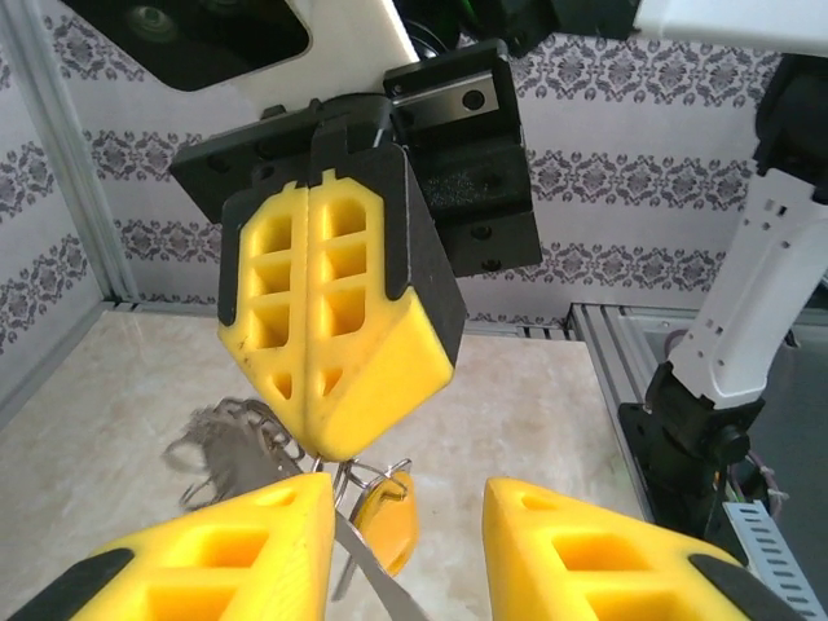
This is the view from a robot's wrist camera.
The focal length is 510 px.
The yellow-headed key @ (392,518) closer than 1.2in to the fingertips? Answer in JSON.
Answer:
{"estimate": false}
